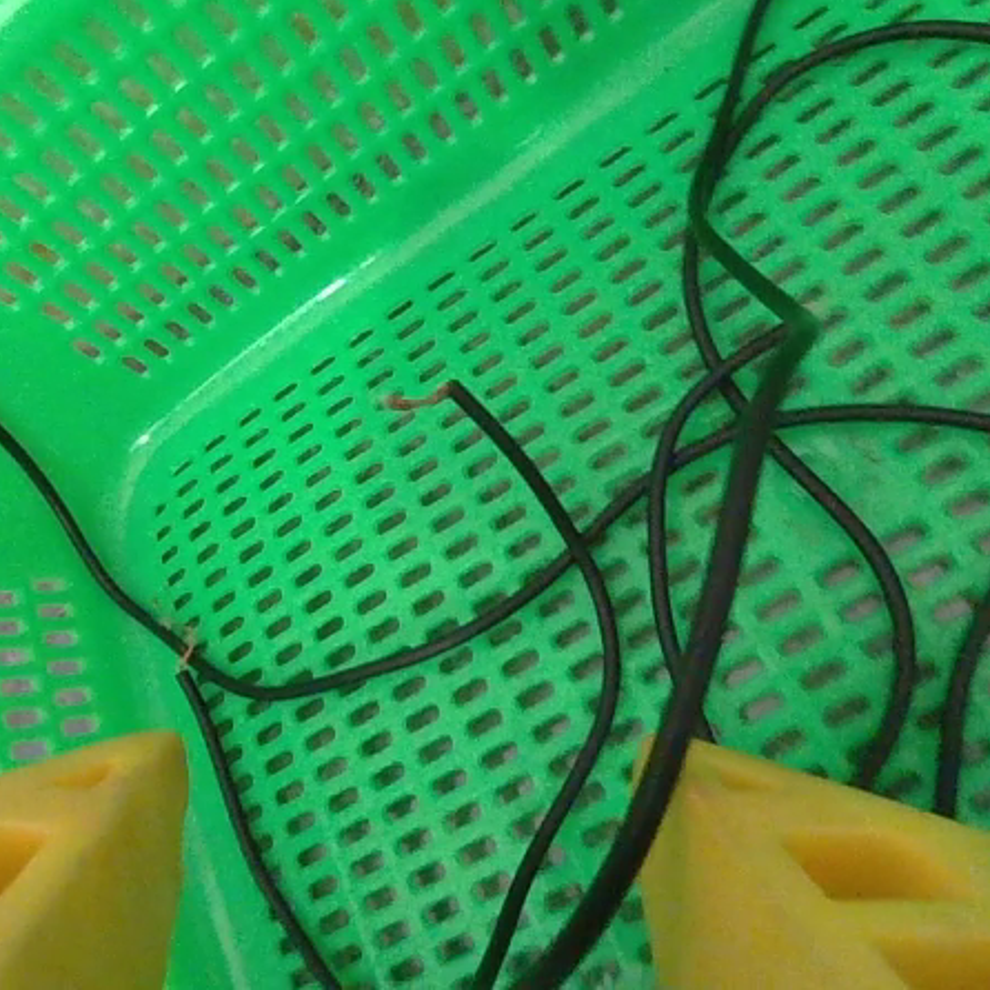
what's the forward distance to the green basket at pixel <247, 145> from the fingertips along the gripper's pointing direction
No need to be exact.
I'd say 5in.
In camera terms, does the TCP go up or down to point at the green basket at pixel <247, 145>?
Go up.
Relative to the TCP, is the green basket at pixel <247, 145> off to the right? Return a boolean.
false
